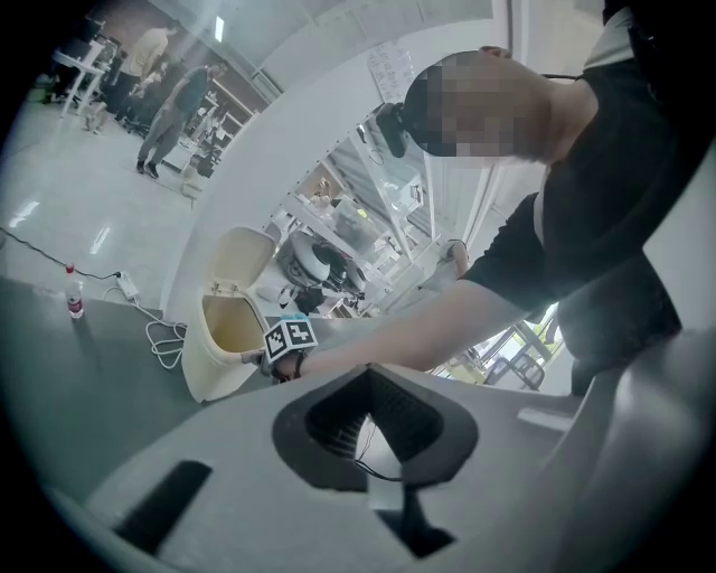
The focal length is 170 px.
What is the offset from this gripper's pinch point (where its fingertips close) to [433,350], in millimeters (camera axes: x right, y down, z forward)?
(110, 56, 141)

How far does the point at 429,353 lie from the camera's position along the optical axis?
0.253 metres

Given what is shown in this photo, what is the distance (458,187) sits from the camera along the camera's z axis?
8.130ft

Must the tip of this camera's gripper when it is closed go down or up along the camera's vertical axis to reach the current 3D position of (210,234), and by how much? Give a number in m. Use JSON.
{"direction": "up", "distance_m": 0.221}

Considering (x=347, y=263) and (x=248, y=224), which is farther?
(x=347, y=263)

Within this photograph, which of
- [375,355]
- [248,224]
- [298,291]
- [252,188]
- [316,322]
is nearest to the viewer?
[375,355]

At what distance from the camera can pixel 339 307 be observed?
2.313 metres

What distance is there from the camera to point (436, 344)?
249 millimetres

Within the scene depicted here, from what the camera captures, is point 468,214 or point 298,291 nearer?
point 298,291

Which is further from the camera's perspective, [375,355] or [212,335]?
[212,335]

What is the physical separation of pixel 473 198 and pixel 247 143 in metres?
2.746

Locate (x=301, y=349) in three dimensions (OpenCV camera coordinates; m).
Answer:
(-0.117, 0.130, 0.309)

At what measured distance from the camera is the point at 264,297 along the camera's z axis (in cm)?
137.8

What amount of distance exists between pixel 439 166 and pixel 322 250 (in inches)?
104.07

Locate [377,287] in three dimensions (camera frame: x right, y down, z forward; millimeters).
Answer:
(209, 43, 2126)

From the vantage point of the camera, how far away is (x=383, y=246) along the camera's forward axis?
1354mm

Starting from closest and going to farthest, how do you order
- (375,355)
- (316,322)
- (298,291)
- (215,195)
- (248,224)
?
1. (375,355)
2. (215,195)
3. (248,224)
4. (298,291)
5. (316,322)

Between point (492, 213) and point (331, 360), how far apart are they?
667.6cm

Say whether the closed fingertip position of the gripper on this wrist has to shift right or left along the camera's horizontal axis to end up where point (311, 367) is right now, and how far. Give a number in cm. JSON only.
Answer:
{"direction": "left", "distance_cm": 10.3}

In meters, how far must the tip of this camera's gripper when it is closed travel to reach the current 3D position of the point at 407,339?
0.170

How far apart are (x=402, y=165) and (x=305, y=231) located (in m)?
0.896

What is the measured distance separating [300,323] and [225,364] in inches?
9.64

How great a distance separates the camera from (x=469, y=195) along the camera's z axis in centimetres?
207.1

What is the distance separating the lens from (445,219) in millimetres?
3779

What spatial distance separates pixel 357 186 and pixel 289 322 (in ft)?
4.471

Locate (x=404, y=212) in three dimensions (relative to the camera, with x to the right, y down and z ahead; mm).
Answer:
(366, -606, 1340)

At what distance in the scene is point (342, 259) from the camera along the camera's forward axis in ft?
5.030
